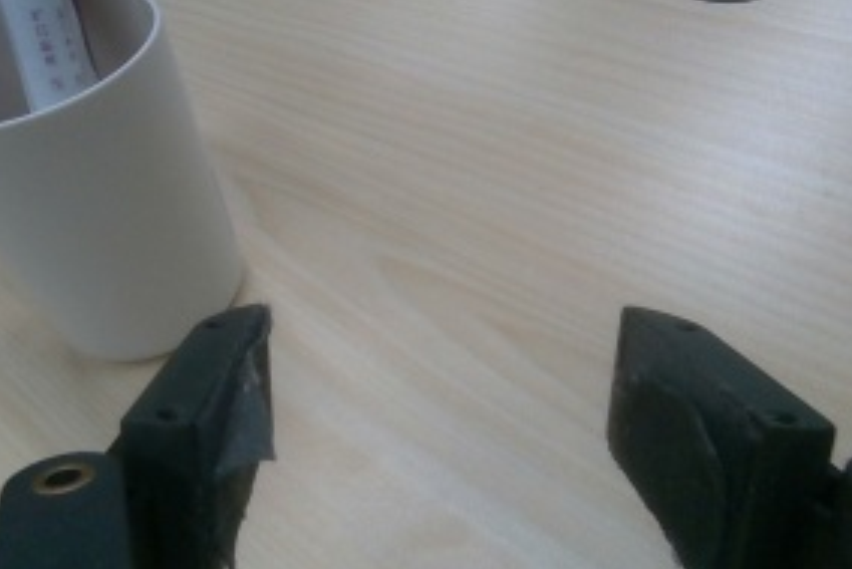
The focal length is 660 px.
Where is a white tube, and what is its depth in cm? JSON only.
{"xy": [34, 16], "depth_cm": 16.5}
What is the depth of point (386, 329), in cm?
22.1
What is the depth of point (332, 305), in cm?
23.1
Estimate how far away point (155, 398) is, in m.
0.07
